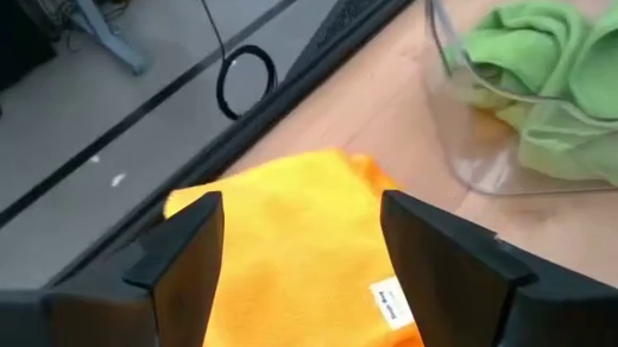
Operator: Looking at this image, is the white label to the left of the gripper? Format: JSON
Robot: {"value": false}
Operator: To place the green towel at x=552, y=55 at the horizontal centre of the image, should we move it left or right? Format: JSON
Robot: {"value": "left"}
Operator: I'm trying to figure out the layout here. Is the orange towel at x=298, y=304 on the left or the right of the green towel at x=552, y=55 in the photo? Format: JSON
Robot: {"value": "left"}
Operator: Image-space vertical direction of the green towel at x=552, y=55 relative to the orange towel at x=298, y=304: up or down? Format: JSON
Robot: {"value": "up"}
